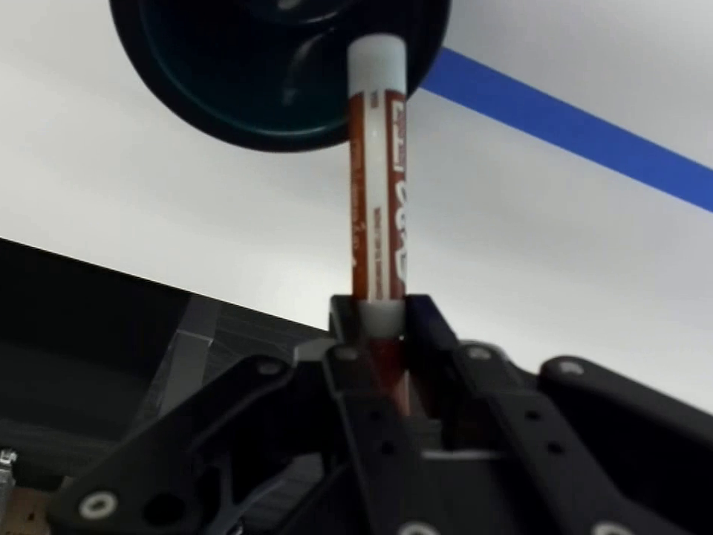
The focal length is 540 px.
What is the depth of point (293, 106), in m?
0.208
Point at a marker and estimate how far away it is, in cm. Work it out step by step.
Position in the image: (379, 50)
Edges: (351, 221), (405, 221)
Size in the image = 405 - 351 = 54 px
Actual size ≈ 1.6 cm
Distance = focal length * actual size / size in the image = 540 * 1.6 / 54 = 16.0 cm
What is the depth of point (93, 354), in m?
0.818
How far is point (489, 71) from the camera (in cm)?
27.0
